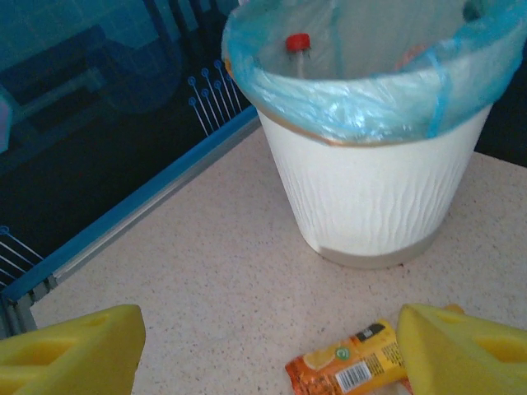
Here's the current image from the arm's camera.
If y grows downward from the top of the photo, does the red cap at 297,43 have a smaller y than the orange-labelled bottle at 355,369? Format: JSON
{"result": "yes"}
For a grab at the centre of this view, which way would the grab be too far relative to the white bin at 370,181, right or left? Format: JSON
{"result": "left"}
